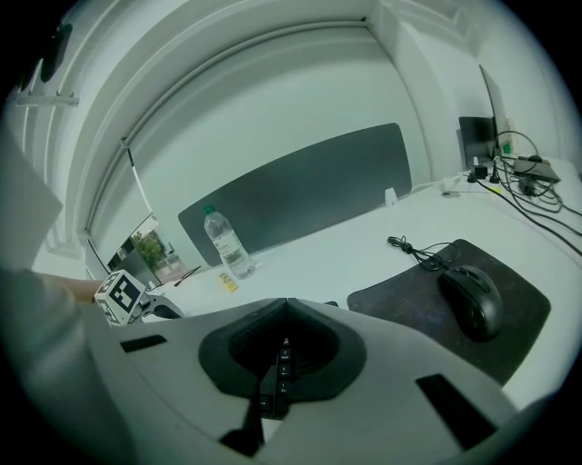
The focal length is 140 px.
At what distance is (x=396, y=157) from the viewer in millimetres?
335

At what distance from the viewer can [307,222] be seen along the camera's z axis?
42.1 cm

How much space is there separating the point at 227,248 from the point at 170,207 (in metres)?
0.720

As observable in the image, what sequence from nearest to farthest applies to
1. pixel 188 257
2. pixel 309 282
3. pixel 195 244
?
pixel 309 282 < pixel 195 244 < pixel 188 257

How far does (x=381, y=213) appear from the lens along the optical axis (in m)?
0.371

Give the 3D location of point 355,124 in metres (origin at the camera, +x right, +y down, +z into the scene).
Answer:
(0.314, -0.517, 0.532)

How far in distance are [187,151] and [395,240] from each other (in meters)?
0.954

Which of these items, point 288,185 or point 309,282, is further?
point 288,185

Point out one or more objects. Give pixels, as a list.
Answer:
- round mouse (472, 304)

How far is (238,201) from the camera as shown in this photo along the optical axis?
0.388 metres

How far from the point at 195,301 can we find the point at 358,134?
26.86 inches

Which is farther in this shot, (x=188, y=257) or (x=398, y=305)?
(x=188, y=257)

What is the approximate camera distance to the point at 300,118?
534mm

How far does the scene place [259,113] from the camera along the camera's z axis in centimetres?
52.6

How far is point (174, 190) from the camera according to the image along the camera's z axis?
0.656 m

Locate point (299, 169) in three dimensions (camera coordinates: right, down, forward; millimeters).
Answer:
(26, -170, 358)

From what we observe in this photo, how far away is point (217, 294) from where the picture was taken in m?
0.341

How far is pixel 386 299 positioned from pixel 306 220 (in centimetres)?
30.0
